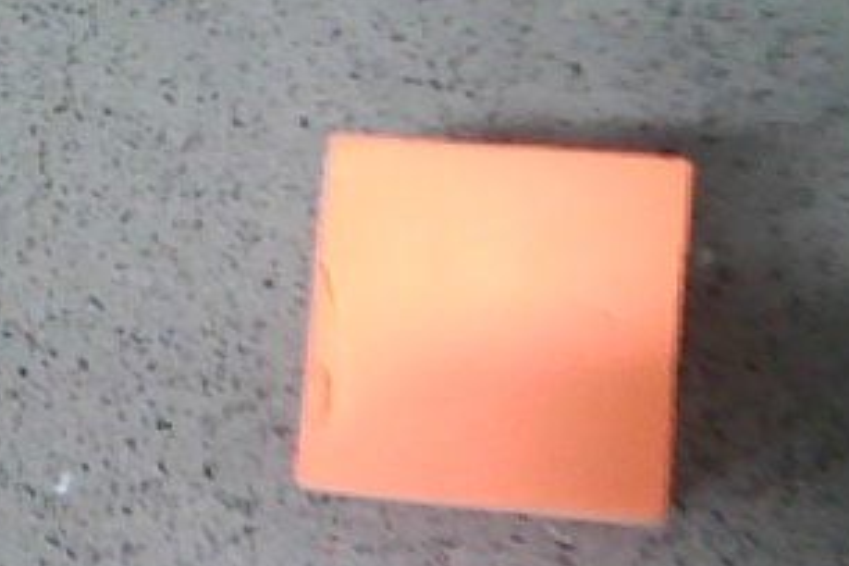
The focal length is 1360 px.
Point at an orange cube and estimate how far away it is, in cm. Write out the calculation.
Location: (495, 326)
Endpoints: (311, 312), (679, 341)
Span in the image = √((679 − 311)² + (341 − 312)²) = 369 px
Physical span ≈ 6.1 cm
Distance from the camera = focal length × physical span / span in the image = 1360 × 6.1 / 369 = 22.5 cm
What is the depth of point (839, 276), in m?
0.279
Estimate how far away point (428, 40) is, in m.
0.296
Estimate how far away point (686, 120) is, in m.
0.287
